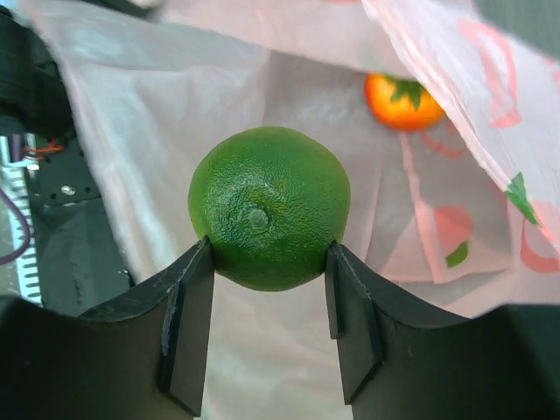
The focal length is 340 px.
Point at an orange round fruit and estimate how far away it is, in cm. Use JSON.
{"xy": [401, 104], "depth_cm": 29.8}
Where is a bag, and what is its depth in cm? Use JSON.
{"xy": [162, 89], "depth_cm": 35.8}
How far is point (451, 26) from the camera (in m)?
0.184
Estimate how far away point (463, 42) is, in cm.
18.3
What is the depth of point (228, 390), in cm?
35.9
